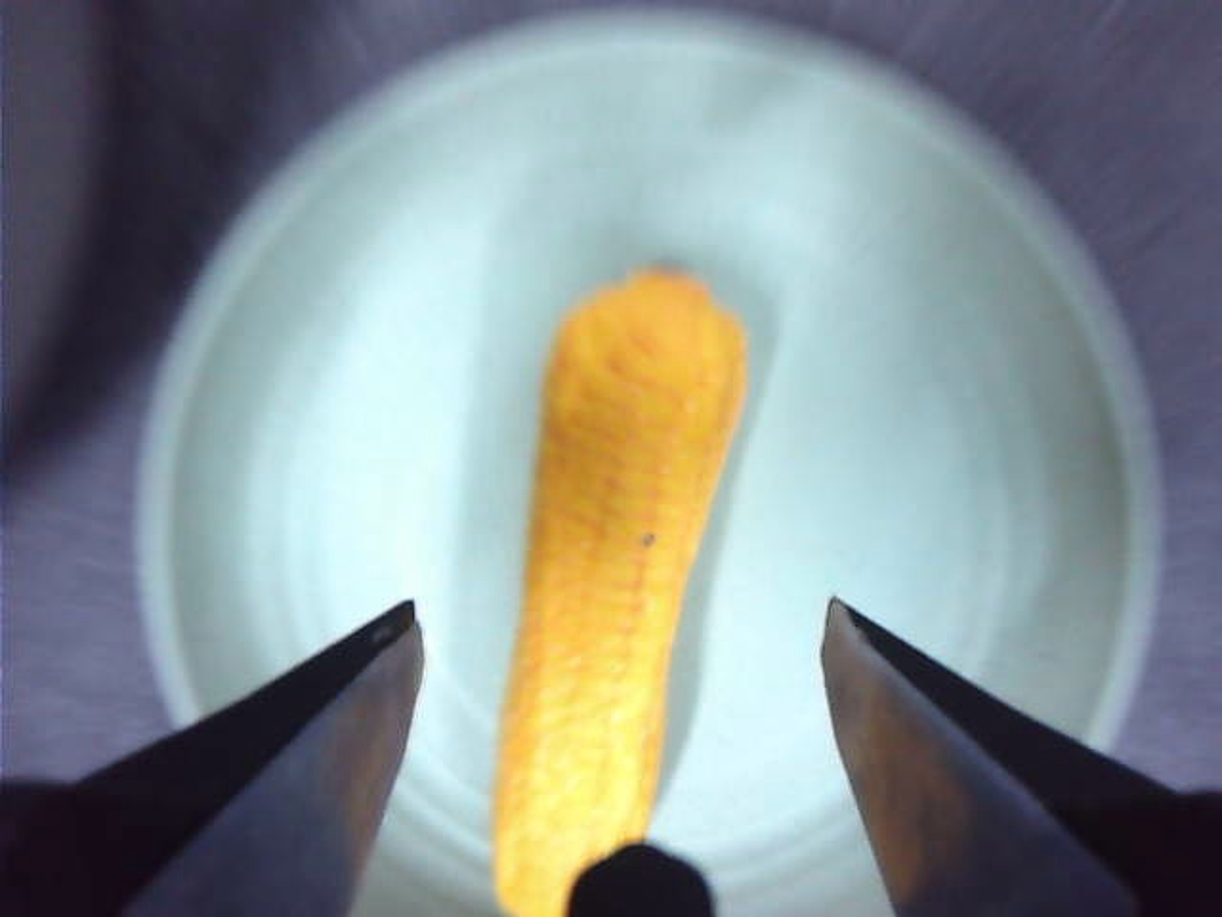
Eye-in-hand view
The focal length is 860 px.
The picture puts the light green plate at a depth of 19 centimeters.
